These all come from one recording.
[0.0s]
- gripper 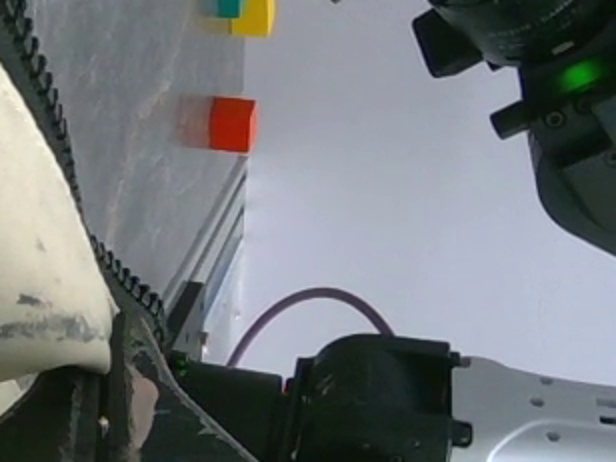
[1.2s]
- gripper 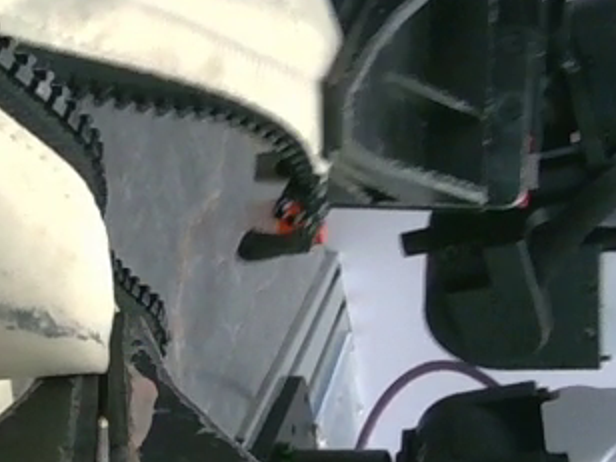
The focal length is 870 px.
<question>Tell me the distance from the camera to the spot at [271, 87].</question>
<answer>About 17.3 centimetres.</answer>
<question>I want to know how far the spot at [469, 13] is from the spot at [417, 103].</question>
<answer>About 3.3 centimetres.</answer>
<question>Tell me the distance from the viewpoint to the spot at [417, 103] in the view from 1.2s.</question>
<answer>About 23.4 centimetres.</answer>
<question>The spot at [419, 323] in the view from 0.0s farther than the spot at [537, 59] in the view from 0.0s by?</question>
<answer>About 47.2 centimetres.</answer>
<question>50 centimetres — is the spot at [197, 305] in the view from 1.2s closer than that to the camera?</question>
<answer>Yep.</answer>
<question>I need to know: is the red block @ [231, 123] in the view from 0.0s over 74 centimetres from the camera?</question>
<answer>Nope.</answer>
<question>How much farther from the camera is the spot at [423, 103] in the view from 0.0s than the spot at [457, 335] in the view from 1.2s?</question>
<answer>33.7 centimetres.</answer>
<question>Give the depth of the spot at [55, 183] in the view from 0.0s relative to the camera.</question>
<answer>About 10.6 centimetres.</answer>
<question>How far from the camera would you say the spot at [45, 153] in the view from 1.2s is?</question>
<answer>About 10.7 centimetres.</answer>
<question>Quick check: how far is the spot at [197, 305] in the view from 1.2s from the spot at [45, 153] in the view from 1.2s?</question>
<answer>About 30.4 centimetres.</answer>
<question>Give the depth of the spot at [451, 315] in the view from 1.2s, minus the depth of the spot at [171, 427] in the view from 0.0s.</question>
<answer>25.5 centimetres.</answer>
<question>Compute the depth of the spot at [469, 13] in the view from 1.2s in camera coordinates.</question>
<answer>About 24.7 centimetres.</answer>
